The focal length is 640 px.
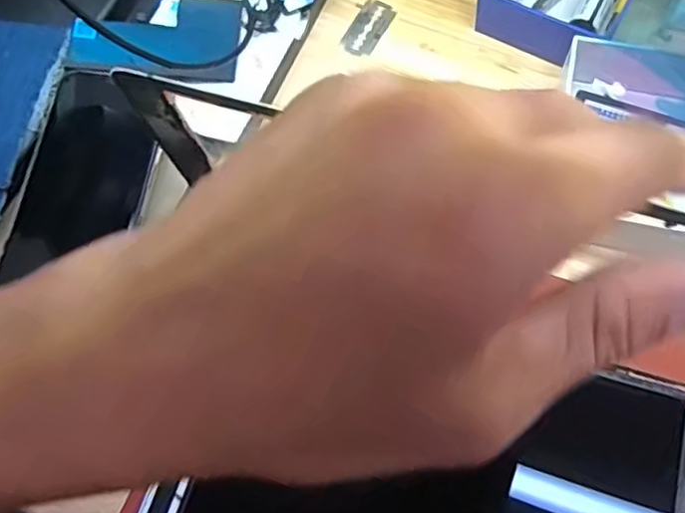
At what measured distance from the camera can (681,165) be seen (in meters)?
0.126

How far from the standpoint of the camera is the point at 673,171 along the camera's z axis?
12.4 centimetres

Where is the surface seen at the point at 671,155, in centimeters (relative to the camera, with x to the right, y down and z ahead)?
(6.8, -2.1, 12.3)

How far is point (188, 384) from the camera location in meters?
0.131

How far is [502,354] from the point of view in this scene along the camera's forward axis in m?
0.126

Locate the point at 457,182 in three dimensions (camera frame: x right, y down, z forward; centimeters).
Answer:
(2.0, -1.3, 10.5)

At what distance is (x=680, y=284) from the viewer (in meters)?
0.129

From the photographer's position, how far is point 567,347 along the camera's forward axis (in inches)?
5.07

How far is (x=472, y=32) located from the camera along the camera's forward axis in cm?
38.3

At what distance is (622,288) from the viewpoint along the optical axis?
0.421 feet

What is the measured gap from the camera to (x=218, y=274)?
0.422 feet
